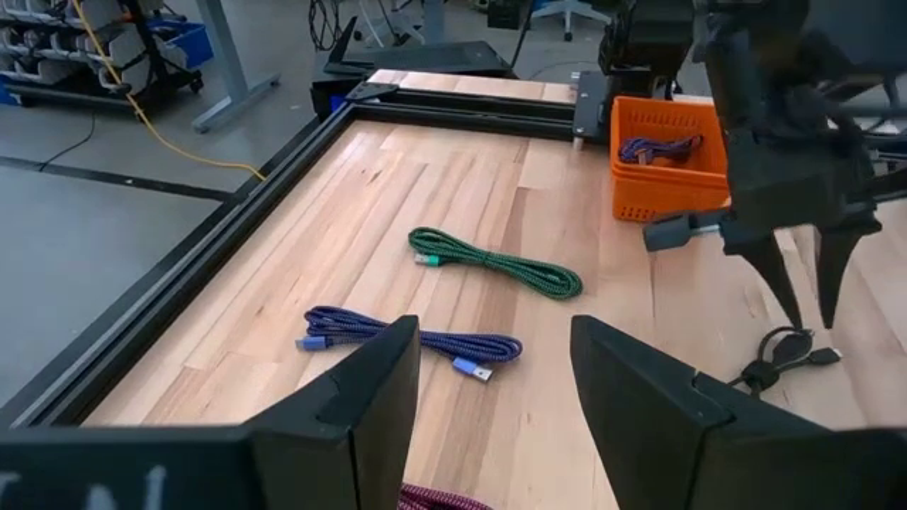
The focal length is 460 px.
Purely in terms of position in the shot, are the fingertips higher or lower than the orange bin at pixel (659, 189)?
lower
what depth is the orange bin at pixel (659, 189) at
428 mm
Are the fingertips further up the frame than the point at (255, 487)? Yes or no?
yes
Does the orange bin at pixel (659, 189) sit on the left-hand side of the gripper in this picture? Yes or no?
no
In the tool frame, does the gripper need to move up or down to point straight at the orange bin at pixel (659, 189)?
down
